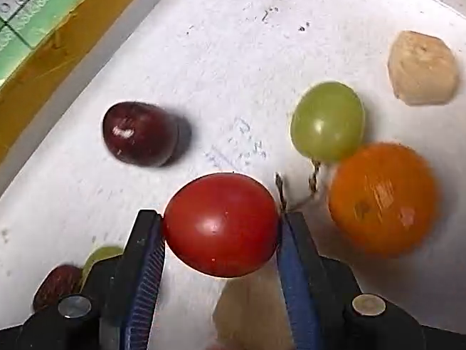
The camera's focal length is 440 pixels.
Suppose two copies of the pale tan chunk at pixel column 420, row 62 slid sideways at the same speed in opposite directions. Which way, right or left, is the one that exits the photo first going?
=> Right.
If every pixel's y is replaced by the image height minus y, which side of the pale tan chunk does the tomato at pixel column 219, row 223 land on, left or right?
=> Left.
Which of the tomato at pixel column 219, row 223 or the pale tan chunk sits with a smaller gap to the image's lower border?
=> The tomato.
